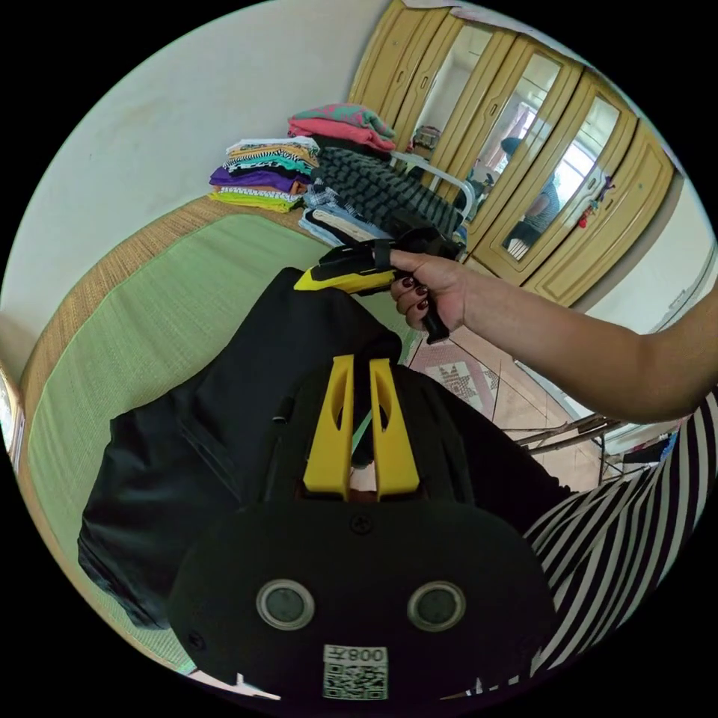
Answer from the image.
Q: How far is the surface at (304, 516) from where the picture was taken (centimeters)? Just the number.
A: 4.9
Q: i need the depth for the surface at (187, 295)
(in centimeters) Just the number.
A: 36.2
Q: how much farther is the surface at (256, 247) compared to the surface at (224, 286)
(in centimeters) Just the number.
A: 8.3
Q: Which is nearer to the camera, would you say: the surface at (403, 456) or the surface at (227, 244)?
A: surface at (403, 456)
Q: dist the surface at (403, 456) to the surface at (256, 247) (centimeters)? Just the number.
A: 62.6
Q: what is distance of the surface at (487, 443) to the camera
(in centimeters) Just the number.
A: 25.4
